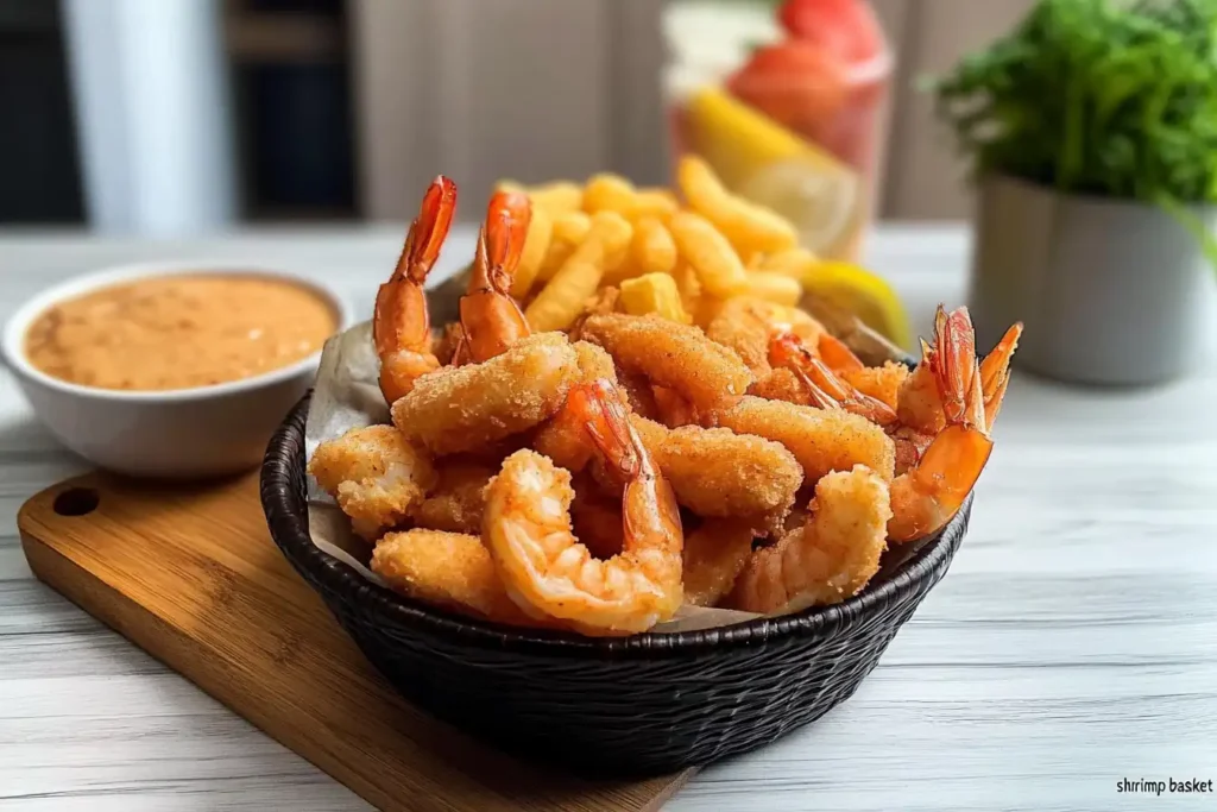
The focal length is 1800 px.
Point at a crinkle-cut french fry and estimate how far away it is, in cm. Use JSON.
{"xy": [580, 274], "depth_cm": 61.7}
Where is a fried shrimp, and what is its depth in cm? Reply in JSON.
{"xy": [557, 549], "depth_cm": 49.0}
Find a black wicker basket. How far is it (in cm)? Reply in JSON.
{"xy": [607, 674], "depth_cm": 48.9}
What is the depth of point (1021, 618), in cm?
61.9
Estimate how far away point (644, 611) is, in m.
0.48
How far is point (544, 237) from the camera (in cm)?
62.6
